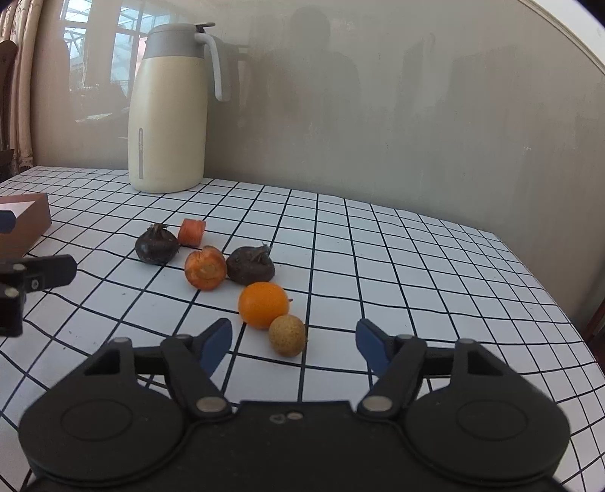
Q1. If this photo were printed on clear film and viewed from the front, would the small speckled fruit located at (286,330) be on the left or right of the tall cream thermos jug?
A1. Right.

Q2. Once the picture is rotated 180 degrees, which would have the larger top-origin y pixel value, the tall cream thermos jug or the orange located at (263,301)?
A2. The tall cream thermos jug.

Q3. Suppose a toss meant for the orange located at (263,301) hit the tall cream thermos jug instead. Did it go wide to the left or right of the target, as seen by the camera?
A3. Left.

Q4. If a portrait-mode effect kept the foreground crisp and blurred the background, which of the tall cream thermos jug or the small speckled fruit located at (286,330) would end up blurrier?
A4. The tall cream thermos jug.

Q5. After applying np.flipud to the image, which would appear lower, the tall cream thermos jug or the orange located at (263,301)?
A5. The tall cream thermos jug.

